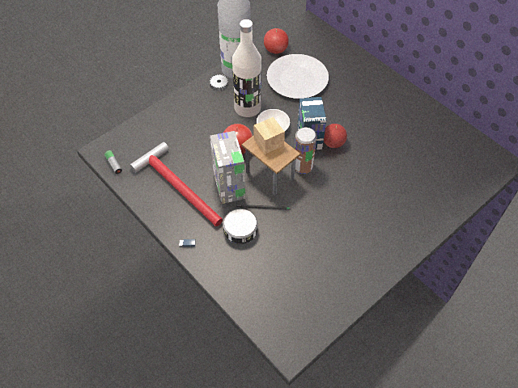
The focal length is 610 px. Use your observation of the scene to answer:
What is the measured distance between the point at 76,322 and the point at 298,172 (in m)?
1.186

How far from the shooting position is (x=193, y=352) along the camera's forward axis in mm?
2235

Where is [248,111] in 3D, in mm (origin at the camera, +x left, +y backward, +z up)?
(28, -1697, 231)

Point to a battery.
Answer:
[112,162]

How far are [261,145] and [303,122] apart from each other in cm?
14.0

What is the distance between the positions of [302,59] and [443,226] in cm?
66.5

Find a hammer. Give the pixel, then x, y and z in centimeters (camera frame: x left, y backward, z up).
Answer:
(175,181), at (21.5, -156.2, 3.2)

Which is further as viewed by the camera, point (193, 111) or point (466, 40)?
point (193, 111)

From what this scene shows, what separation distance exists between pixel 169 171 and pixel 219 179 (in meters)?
0.180

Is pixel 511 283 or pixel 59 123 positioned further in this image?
pixel 59 123

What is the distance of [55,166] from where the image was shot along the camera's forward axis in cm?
271.0

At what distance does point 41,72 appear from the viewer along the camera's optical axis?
9.973 ft

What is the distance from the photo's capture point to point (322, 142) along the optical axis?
162.9 centimetres

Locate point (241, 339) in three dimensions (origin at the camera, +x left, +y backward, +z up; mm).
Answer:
(65, -2265, -540)

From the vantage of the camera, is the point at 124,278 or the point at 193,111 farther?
the point at 124,278

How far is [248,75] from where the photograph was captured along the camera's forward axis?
5.196ft

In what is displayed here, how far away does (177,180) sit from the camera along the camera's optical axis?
1.563 metres

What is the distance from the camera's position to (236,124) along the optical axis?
160.8 centimetres

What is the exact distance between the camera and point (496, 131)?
1646mm
